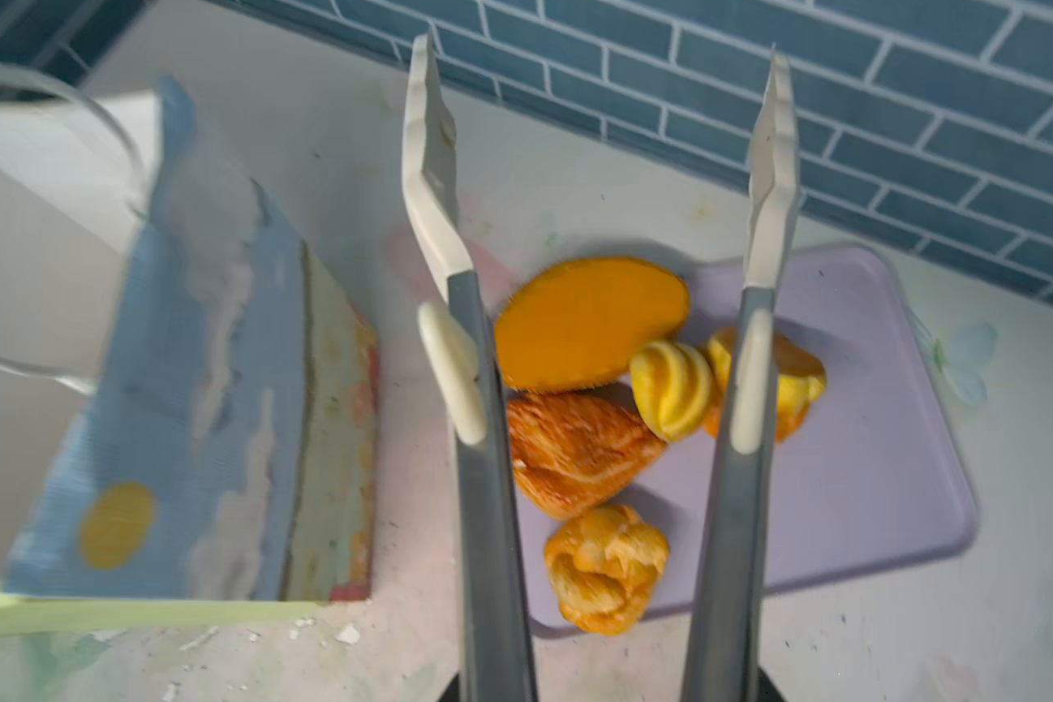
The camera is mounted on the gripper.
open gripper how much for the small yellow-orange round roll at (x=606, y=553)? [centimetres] Around 8.0 centimetres across.
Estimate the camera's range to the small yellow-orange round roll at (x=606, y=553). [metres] I'd say 0.400 metres.
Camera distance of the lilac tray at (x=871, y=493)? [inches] Approximately 18.1 inches.
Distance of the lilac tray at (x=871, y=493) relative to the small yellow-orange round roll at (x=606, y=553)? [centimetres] 23.2 centimetres
